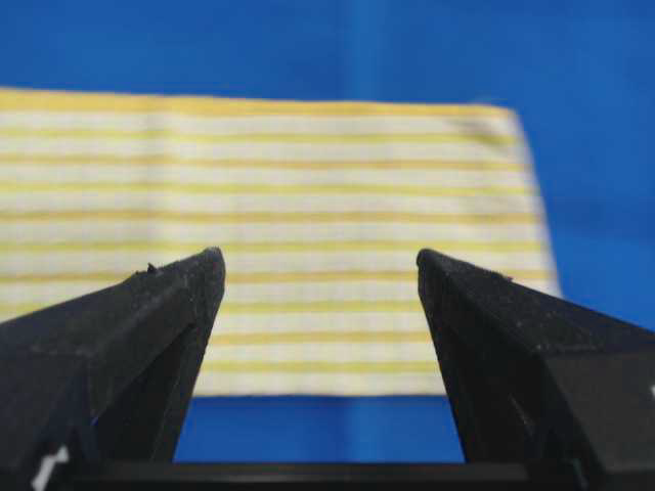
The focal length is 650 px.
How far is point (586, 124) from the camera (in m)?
0.320
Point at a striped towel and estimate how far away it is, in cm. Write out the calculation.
Position in the image: (308, 184)
Edges: (271, 393), (282, 101)
Span in pixels = √((282 − 271)² + (393 − 101)²) = 292 px
True span ≈ 13.3 cm
Depth = focal length × true span / span in pixels = 650 × 13.3 / 292 = 29.6 cm
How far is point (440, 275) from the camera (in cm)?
13.5
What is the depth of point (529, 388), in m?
0.086
